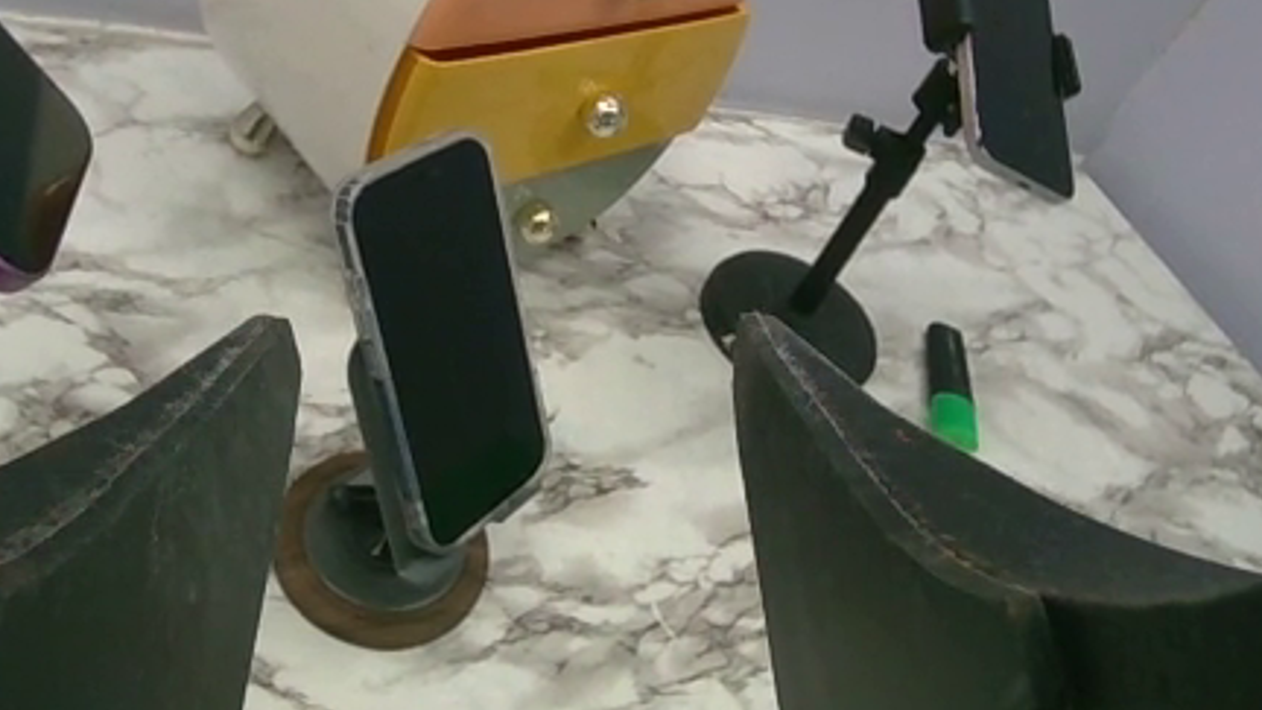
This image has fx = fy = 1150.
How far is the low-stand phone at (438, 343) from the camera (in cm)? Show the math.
Real span ≈ 20.9 cm
Opposite edges: (387, 647), (474, 137)
Span in the image = √((474 - 387)² + (647 - 137)²) = 517 px
Distance from the camera = focal length · real span / span in the image = 1150 · 20.9 / 517 = 46.5 cm
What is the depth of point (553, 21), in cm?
50.8
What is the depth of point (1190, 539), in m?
0.682
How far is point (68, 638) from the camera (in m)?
0.079
